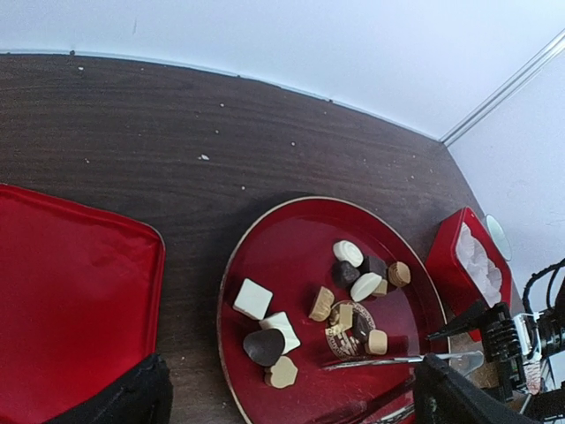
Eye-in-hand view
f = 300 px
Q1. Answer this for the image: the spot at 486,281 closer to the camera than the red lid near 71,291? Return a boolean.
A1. False

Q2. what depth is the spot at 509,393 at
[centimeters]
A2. From the lens, the spot at 509,393 is about 20.7 cm away.

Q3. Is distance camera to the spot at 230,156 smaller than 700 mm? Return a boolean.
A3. True

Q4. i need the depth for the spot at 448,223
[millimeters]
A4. The distance from the camera to the spot at 448,223 is 487 mm.

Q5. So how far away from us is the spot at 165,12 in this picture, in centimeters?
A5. The spot at 165,12 lies at roughly 31.4 cm from the camera.

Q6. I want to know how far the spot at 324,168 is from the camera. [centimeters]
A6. The distance between the lens and the spot at 324,168 is 41.1 cm.

